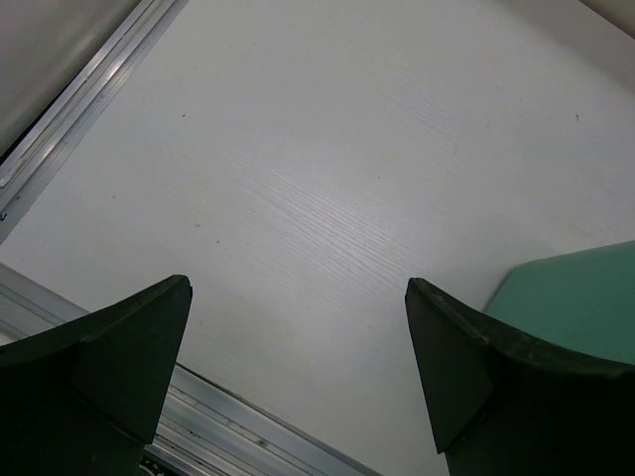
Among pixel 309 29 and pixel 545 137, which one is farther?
pixel 545 137

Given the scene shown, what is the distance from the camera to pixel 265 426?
1.347 feet

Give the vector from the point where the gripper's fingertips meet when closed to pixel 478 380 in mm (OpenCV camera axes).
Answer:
(42, 14, -64)

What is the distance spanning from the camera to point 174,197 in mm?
425

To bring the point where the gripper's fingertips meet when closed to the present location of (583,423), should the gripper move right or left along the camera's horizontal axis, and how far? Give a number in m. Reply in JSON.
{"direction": "right", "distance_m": 0.044}

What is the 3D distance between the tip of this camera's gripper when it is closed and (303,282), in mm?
287

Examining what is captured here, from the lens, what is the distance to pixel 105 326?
9.3 cm

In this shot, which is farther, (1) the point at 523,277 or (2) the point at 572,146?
(2) the point at 572,146

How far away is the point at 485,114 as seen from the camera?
501 mm

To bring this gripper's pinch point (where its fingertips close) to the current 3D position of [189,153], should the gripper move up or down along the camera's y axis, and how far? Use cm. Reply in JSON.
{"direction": "up", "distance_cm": 11.6}

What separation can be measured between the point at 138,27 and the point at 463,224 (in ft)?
1.473

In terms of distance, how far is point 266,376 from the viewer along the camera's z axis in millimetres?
415

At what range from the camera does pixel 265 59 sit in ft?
1.519

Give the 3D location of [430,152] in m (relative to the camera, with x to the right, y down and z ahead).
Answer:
(0.149, -0.111, 0.481)

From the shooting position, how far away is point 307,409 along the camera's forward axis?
41.7 cm

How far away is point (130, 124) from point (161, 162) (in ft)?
0.179

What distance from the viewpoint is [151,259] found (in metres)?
0.413

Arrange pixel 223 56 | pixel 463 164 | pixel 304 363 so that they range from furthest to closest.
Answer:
pixel 463 164, pixel 223 56, pixel 304 363

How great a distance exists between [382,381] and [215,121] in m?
0.349

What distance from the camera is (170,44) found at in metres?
0.447

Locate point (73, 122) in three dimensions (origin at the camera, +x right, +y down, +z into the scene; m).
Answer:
(-0.258, -0.131, 0.422)

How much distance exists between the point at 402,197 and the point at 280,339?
0.717 feet

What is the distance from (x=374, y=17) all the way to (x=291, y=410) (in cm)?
48.4

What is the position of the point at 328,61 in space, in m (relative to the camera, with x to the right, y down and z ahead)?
(0.023, -0.221, 0.476)

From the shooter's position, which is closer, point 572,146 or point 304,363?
point 304,363

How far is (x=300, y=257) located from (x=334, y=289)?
0.053 m

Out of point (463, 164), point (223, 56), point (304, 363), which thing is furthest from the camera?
point (463, 164)
